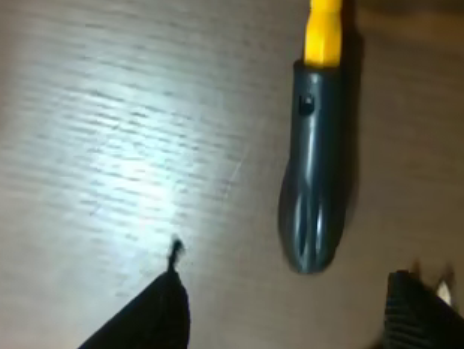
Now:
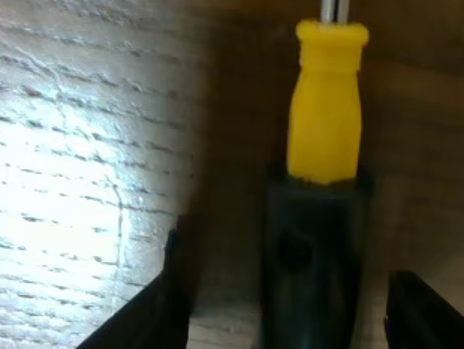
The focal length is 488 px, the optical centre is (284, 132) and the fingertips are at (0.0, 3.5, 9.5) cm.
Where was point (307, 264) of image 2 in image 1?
[312, 109]
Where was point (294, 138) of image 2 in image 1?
[307, 46]
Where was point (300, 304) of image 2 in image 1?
[308, 132]
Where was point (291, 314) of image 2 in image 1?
[304, 137]
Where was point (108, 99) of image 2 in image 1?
[213, 28]
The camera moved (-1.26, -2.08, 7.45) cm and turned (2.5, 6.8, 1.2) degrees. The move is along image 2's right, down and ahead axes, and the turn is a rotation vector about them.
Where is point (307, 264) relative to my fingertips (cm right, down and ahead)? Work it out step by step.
In image 1: (312, 109)
Lens distortion: small
With the camera's turn undone = (312, 109) rotated by (-2.5, -6.8, -1.2) degrees = (254, 130)
Shift in y = 130 − 264 = -134 px
Pixels from centre = 130 − 132 = -2 px
Depth = (focal length × move down − pixels from centre × move ahead) ÷ shift = (488 × (-2.08) − (-2) × 7.45) ÷ (-134) = (-1015.04 − (-14.9)) ÷ (-134) = -1000.14 ÷ (-134) = 7.5 cm
Right of the camera = (x − centre x) × depth ÷ focal length = (307 − 284) × 7.5 ÷ 488 = 0.4 cm
Down from the camera = (y − centre y) × depth ÷ focal length = (264 − 132) × 7.5 ÷ 488 = 2.0 cm
From the fingertips = (right, down, depth) − fingertips = (0.4, 2.0, 7.5) − (0.0, 3.5, 9.5) = (0.4, -1.5, -2.0) cm
Would closing now pinch that exact spot? no
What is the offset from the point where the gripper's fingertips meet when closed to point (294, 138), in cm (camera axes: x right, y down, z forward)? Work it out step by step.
In image 1: (307, 46)
Lens distortion: small
With the camera's turn undone = (307, 46) rotated by (-2.5, -6.8, -1.2) degrees = (247, 68)
Shift in y = 68 − 138 = -70 px
Pixels from centre = 68 − 132 = -64 px
Depth = (focal length × move down − pixels from centre × move ahead) ÷ shift = (488 × (-2.08) − (-64) × 7.45) ÷ (-70) = (-1015.04 − (-476.8)) ÷ (-70) = -538.24 ÷ (-70) = 7.7 cm
Right of the camera = (x − centre x) × depth ÷ focal length = (294 − 284) × 7.7 ÷ 488 = 0.2 cm
Down from the camera = (y − centre y) × depth ÷ focal length = (138 − 132) × 7.7 ÷ 488 = 0.1 cm
From the fingertips = (right, down, depth) − fingertips = (0.2, 0.1, 7.7) − (0.0, 3.5, 9.5) = (0.2, -3.4, -1.8) cm
Would closing now pinch that exact spot? no
